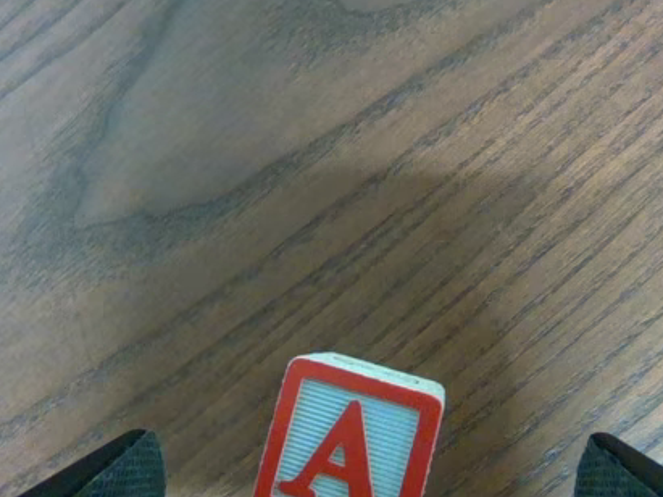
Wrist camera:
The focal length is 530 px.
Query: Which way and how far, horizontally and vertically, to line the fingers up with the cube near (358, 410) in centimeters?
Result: left by 0.0; up by 0.9
